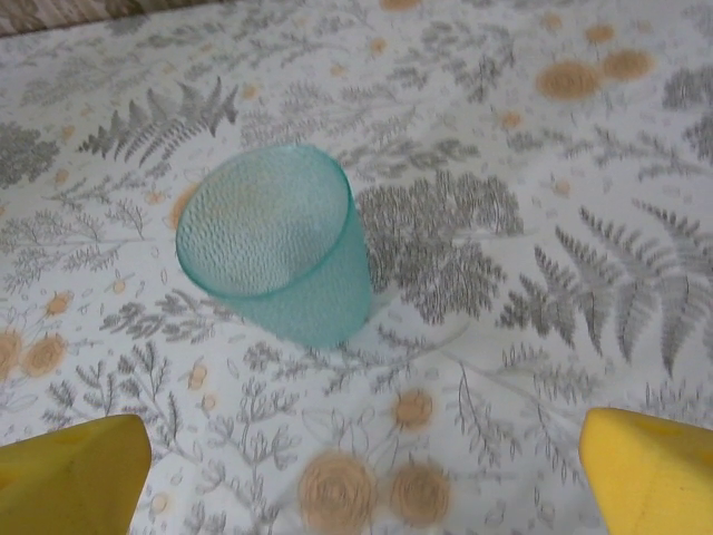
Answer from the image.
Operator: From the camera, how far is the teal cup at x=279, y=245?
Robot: Roughly 24.6 cm
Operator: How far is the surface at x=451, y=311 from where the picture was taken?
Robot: Roughly 24.5 cm
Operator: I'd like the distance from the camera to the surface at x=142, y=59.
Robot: Roughly 44.0 cm
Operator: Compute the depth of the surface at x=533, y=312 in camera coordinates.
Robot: Roughly 23.5 cm
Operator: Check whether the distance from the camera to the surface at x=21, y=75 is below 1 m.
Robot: Yes
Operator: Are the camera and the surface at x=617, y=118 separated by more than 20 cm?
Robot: Yes
